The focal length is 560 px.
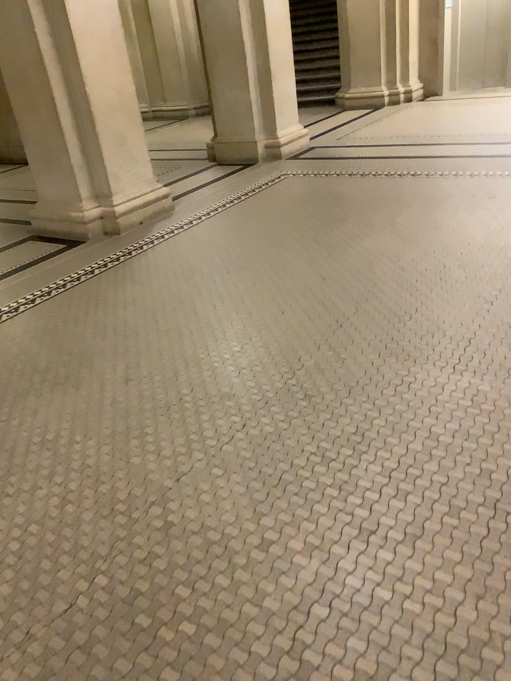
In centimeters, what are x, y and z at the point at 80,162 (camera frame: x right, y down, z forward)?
(-142, -139, 459)

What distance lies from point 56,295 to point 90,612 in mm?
2560

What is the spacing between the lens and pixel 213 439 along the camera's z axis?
6.97 ft

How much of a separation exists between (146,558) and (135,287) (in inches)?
88.8

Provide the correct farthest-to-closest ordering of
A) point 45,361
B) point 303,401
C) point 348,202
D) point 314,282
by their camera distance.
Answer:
point 348,202 > point 314,282 > point 45,361 > point 303,401

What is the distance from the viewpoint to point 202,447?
2090 millimetres

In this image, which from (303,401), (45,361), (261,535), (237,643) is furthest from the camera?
(45,361)

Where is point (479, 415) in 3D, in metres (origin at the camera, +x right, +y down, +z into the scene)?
(0.81, 0.29, 2.03)

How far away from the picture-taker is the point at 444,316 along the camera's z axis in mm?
2729

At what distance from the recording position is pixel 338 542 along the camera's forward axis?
1617 millimetres

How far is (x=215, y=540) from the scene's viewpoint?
5.52ft

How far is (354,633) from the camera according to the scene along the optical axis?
1.37 meters

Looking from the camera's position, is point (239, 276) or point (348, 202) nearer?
point (239, 276)

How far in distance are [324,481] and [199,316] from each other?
149cm

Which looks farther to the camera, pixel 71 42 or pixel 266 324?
pixel 71 42

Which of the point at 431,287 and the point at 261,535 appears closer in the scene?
the point at 261,535

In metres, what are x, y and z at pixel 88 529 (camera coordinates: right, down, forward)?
(-0.53, 0.62, 1.79)

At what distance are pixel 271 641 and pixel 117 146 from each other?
164 inches

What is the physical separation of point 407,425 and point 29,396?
1682 mm

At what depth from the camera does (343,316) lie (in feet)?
9.48

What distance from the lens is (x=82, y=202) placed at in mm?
4734

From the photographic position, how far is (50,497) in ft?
6.40

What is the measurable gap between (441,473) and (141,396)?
1285 mm
